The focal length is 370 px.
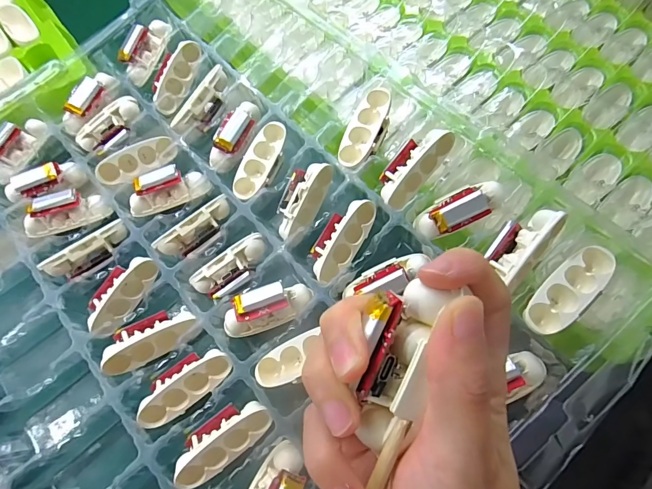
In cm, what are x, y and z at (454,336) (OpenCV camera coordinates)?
(3.7, 2.7, 10.7)

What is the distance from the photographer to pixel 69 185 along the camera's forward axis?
311mm

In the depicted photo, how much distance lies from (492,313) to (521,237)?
0.122 metres

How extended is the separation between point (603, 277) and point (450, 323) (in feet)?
0.527

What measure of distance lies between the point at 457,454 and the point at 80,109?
1.237 ft

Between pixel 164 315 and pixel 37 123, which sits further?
pixel 37 123

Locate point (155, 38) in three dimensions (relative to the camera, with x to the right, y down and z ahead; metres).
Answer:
(-0.158, -0.191, 0.343)

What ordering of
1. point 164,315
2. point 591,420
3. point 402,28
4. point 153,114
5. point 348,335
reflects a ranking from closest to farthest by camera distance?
point 348,335 → point 591,420 → point 164,315 → point 153,114 → point 402,28

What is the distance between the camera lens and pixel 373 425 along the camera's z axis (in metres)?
0.124

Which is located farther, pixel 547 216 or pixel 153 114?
pixel 153 114

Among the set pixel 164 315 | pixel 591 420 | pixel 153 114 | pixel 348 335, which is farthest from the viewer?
pixel 153 114

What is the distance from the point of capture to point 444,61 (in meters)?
0.356

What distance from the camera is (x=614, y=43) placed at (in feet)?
1.172

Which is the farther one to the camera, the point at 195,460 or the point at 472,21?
the point at 472,21

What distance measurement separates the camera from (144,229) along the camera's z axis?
0.278m

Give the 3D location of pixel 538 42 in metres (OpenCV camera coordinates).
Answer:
(0.207, -0.197, 0.361)

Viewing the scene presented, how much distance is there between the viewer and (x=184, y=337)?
0.247m

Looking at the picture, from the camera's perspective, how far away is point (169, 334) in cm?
25.9

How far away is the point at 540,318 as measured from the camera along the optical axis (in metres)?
0.215

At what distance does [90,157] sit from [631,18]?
1.715ft

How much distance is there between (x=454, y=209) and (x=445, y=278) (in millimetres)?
130

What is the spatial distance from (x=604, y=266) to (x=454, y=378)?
0.558 feet

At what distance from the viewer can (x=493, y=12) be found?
1.229ft
